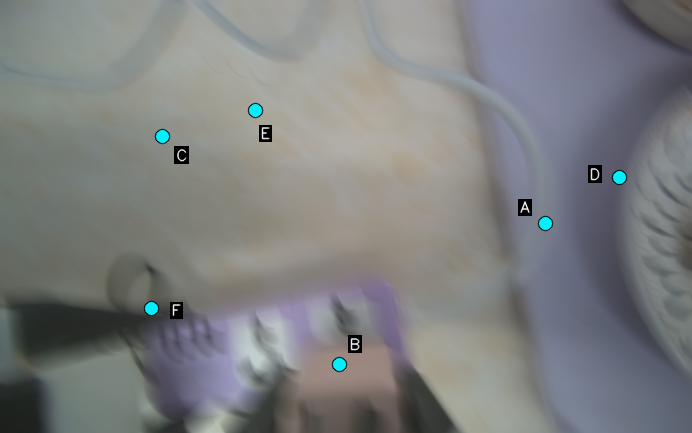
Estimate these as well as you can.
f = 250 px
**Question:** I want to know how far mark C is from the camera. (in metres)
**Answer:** 0.207 metres

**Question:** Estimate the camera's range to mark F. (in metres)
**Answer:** 0.183 metres

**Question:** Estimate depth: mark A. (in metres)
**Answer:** 0.165 metres

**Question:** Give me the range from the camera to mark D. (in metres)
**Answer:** 0.164 metres

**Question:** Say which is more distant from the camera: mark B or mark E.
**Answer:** mark E

